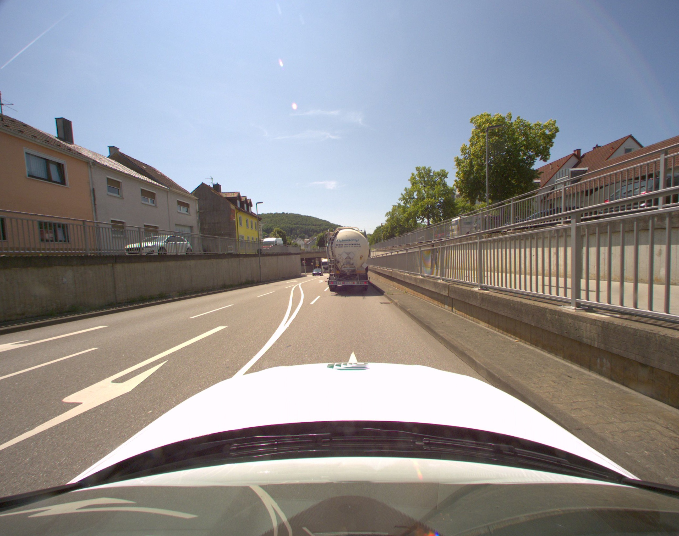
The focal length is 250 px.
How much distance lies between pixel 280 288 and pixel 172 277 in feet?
24.4

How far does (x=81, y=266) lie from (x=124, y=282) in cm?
184

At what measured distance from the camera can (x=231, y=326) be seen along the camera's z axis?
6.82 meters

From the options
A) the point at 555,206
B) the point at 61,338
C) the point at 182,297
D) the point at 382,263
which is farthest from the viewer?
the point at 382,263

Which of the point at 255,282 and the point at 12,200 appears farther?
the point at 255,282

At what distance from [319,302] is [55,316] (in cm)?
858

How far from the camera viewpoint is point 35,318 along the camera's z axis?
25.3 ft

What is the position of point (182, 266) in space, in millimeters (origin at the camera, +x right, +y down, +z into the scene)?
(-9413, -8, 14803)

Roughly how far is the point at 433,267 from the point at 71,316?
11.9 metres

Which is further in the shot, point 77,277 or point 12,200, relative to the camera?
point 12,200

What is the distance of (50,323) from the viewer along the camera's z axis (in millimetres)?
7267

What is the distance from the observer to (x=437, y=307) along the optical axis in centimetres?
808

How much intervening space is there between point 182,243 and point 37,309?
9.34 metres

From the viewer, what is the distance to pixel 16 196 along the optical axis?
1295 cm

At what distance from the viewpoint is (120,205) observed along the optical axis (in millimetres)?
19197

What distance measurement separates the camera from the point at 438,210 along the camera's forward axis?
95.6 feet

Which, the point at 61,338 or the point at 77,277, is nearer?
the point at 61,338

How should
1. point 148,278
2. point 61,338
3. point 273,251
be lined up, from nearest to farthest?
point 61,338 < point 148,278 < point 273,251

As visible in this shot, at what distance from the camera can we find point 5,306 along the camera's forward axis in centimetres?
713

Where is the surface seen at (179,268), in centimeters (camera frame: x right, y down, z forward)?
(-942, 10, 1455)

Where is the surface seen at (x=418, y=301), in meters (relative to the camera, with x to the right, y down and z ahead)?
(2.83, 1.31, 9.70)

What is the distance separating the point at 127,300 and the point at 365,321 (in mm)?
10730

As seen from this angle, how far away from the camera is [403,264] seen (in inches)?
549
